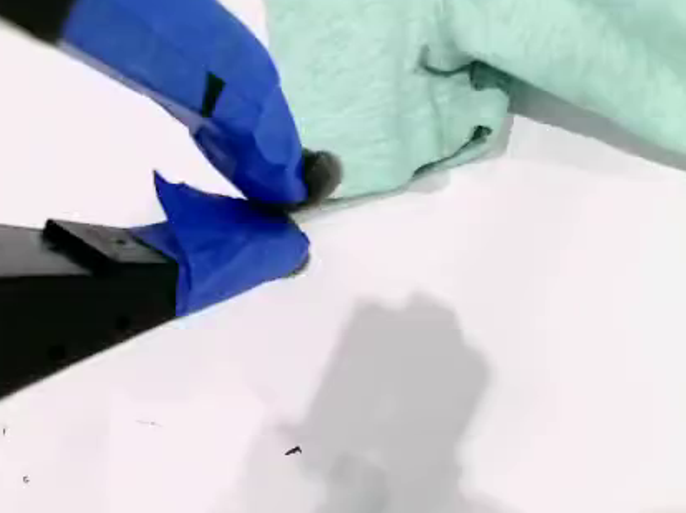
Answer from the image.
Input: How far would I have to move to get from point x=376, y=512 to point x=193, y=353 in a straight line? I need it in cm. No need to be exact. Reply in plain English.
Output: Between point x=376, y=512 and point x=193, y=353, the distance is 7 centimeters.
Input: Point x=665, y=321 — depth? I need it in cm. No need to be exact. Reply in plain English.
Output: The camera sees point x=665, y=321 at a depth of 12 centimeters.
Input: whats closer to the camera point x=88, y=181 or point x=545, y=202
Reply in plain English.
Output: Of the two, point x=88, y=181 and point x=545, y=202, the one nearest the camera is point x=545, y=202.
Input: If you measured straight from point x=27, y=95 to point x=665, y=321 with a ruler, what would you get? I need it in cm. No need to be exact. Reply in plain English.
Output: The 3D distance between point x=27, y=95 and point x=665, y=321 comes to 24 centimeters.
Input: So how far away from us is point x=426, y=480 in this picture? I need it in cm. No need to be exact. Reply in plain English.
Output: Point x=426, y=480 appears at a camera distance of 14 centimeters.
